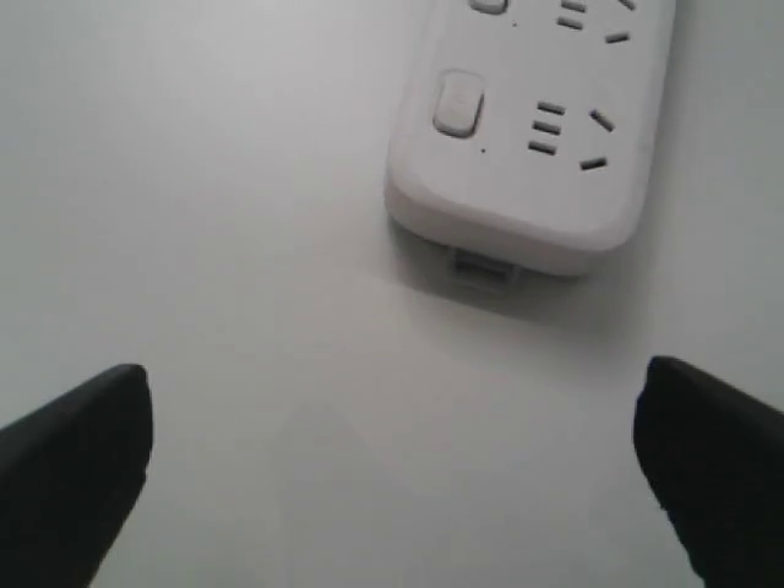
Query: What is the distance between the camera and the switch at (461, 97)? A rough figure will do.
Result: ~16 centimetres
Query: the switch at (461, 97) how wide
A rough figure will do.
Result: ~1 centimetre
